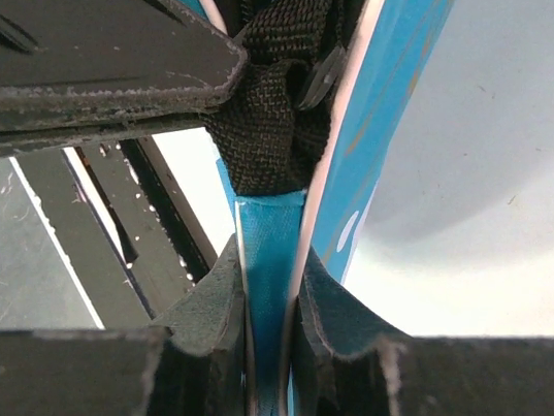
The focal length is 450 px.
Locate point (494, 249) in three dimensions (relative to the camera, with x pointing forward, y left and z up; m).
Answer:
(0.280, -0.137, -0.026)

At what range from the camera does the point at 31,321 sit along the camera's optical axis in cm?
47.1

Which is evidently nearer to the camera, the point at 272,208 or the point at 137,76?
the point at 137,76

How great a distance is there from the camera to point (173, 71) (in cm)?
7.0

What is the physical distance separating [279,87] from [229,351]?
4.5 cm

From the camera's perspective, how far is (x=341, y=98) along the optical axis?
82 millimetres

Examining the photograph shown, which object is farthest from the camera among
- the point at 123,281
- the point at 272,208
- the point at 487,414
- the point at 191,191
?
the point at 123,281

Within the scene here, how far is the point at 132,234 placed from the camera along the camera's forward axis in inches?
15.66

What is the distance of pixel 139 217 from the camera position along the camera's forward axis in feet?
1.284

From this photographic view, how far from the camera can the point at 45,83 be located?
61 mm

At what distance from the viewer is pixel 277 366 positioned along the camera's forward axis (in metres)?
0.102

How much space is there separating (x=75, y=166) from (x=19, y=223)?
10.3cm

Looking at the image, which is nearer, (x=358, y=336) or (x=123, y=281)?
(x=358, y=336)

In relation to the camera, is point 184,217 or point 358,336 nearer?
point 358,336

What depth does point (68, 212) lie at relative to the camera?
0.421 meters

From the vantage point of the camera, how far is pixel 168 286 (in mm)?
391

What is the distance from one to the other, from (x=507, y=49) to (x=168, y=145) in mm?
255

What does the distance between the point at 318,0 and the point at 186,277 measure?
33.2cm

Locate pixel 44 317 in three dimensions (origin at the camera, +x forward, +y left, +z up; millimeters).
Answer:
(462, 241, -113)

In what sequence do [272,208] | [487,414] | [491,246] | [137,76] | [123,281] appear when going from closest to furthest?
[487,414] < [137,76] < [272,208] < [491,246] < [123,281]

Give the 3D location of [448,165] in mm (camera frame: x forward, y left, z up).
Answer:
(283, -109, 27)

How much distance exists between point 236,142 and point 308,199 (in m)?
0.018

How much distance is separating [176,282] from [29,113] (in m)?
0.338
